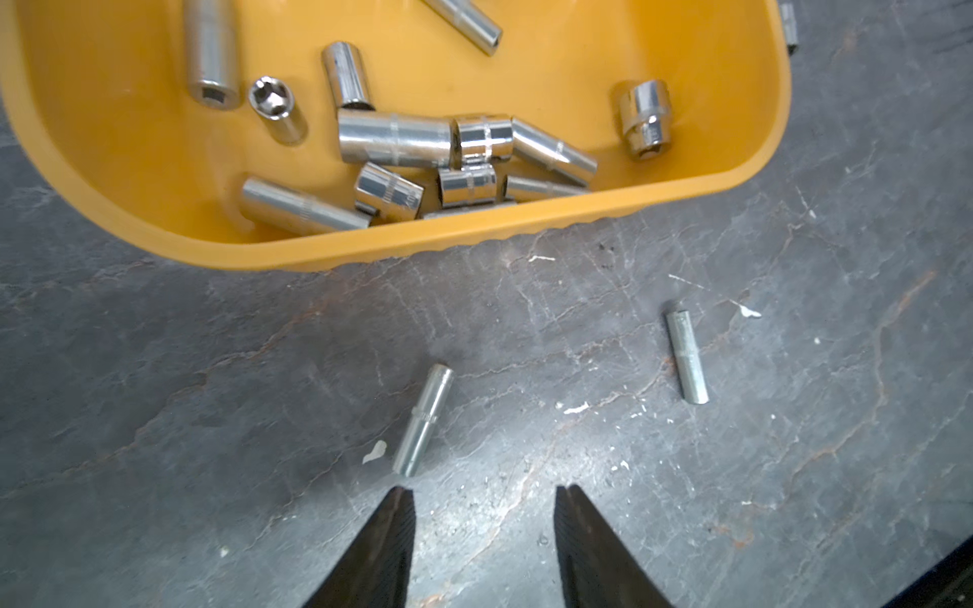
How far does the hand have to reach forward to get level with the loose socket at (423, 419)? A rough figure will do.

around 0.05 metres

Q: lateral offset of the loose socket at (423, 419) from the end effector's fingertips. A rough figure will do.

0.03 metres to the left

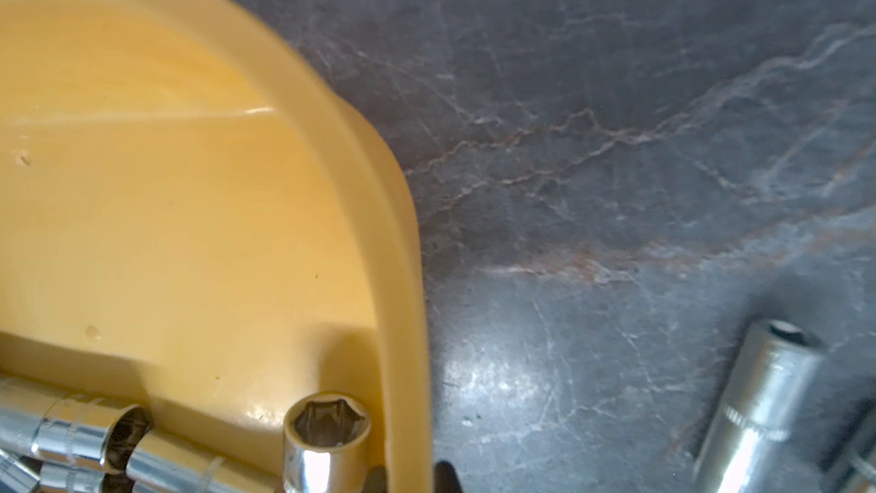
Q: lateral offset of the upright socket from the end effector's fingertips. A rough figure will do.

0.02 metres to the left

